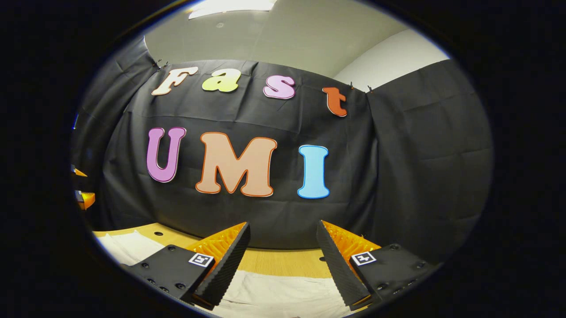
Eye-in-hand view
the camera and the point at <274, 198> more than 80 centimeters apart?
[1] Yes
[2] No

2

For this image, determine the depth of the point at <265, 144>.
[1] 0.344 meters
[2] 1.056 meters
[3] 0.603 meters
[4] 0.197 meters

3

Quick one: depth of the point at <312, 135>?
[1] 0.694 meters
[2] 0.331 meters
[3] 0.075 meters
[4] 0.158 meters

1

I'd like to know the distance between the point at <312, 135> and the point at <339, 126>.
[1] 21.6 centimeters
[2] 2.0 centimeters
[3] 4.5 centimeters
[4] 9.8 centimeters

1

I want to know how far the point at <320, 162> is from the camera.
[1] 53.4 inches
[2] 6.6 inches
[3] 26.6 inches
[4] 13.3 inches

3

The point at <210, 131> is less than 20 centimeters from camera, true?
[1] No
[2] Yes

1

